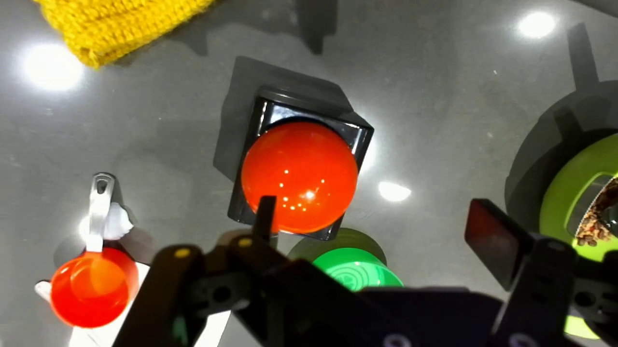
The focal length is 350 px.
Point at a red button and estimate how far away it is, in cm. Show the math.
Pixel: (299, 165)
Endpoints: (255, 142), (346, 209)
Size in pixels = √((346 − 255)² + (209 − 142)²) = 113 px
Physical size ≈ 8.3 cm
Depth = focal length × physical size / size in pixels = 350 × 8.3 / 113 = 25.7 cm
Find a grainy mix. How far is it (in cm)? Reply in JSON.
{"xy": [593, 233], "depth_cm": 40.1}
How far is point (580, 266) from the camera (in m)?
0.112
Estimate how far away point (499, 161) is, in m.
0.378
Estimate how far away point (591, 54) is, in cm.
34.5
